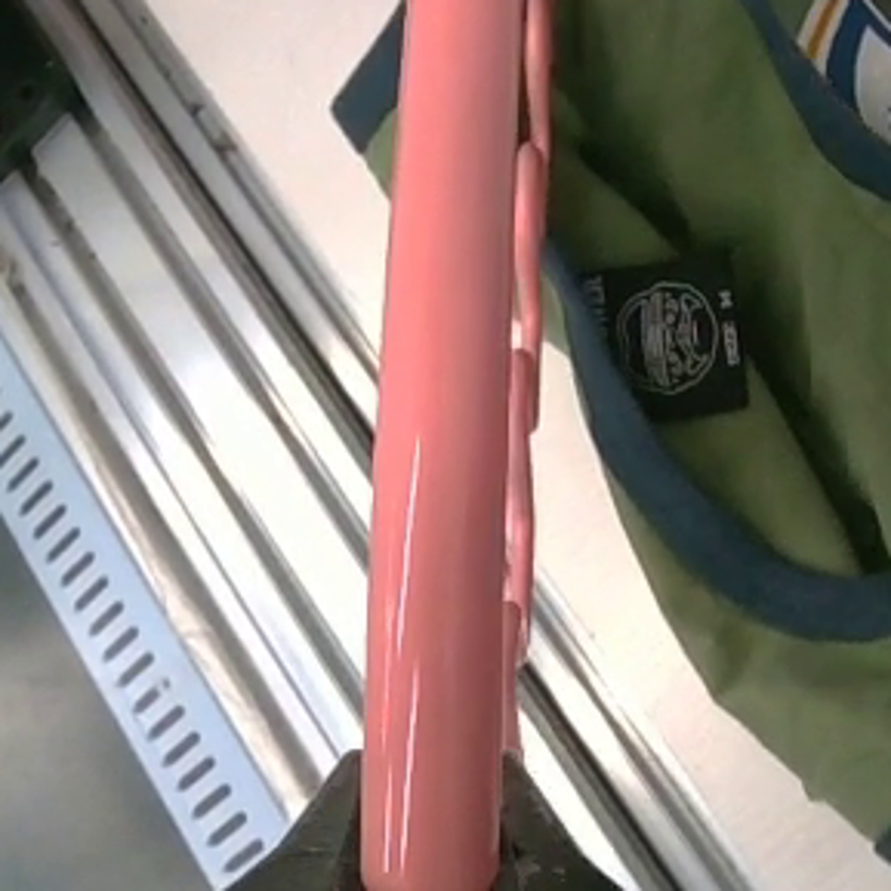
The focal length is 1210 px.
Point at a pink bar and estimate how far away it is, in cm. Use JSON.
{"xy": [436, 726], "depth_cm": 10.1}
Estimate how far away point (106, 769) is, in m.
0.431
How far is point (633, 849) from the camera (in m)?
0.356
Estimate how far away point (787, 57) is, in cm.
29.2
